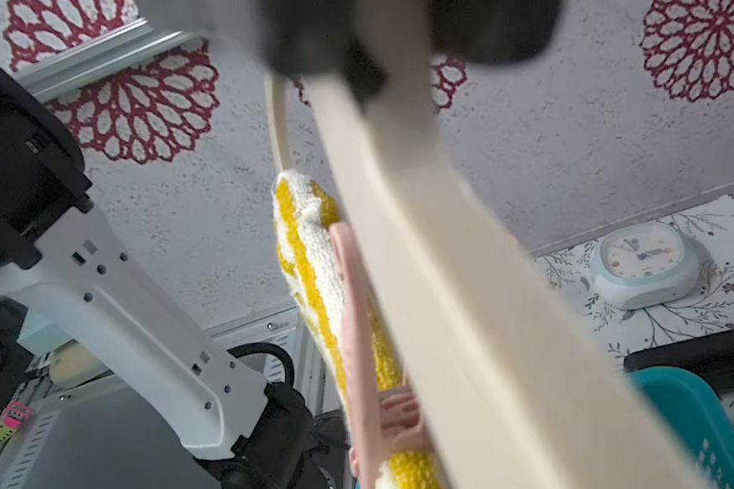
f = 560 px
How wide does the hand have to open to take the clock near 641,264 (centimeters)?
roughly 10.7 centimeters
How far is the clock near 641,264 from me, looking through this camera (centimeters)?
roughly 59.8 centimeters
